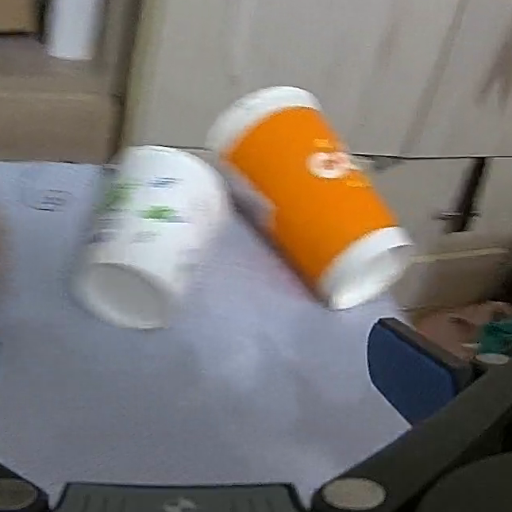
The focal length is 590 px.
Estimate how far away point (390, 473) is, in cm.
6.3
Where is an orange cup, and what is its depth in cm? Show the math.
Pixel: (289, 169)
Endpoints: (241, 99), (375, 297)
Size in the image = √((375 − 241)² + (297 − 99)²) = 239 px
True size ≈ 15.5 cm
Distance = focal length × true size ÷ size in the image = 590 × 15.5 ÷ 239 = 38.3 cm
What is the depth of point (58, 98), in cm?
66.1
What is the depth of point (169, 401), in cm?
27.7
